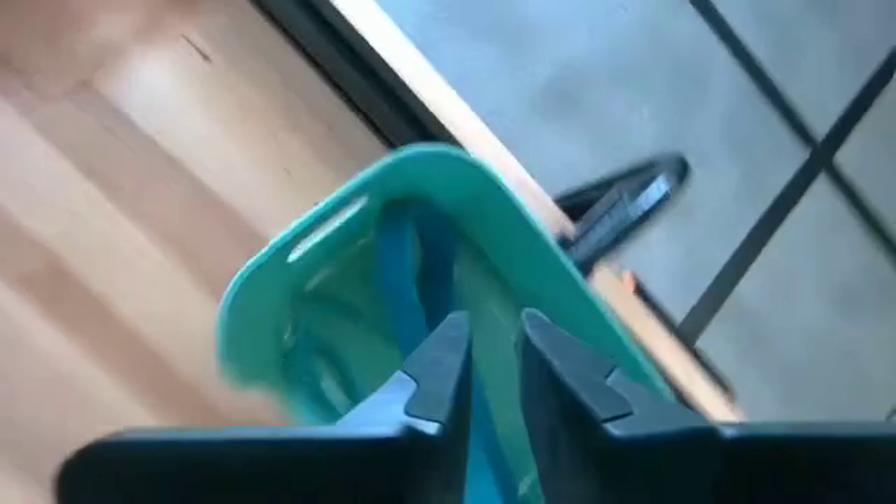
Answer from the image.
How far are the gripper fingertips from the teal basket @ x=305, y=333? About 10.5 cm
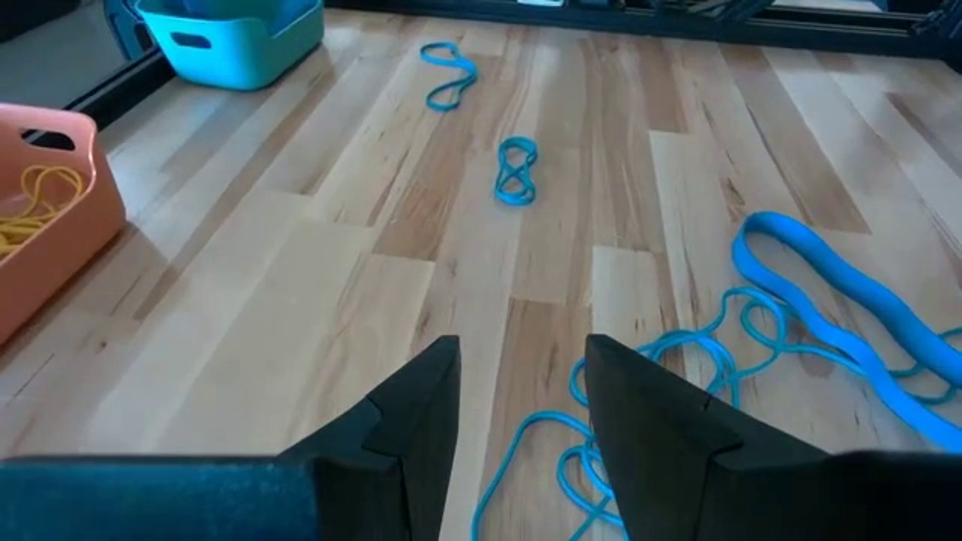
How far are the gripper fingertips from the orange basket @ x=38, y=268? About 25.5 cm
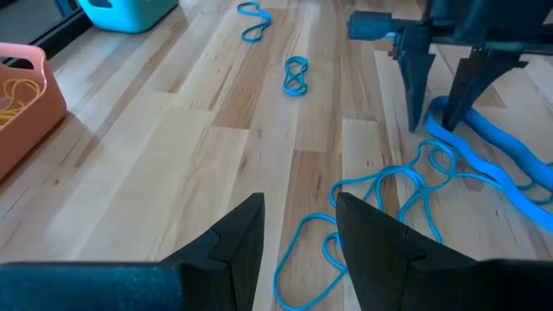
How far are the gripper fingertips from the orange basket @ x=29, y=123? About 25.8 cm
